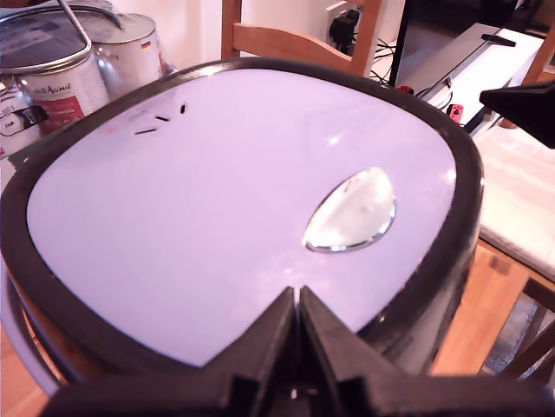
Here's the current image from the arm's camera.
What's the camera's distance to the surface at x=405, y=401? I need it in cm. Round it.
5

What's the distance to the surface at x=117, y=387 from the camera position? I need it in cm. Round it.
6

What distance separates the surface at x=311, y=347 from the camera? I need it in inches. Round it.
4

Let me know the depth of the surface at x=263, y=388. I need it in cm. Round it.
8

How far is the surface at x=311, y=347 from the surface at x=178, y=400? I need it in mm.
52

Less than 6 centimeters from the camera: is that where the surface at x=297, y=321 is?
no

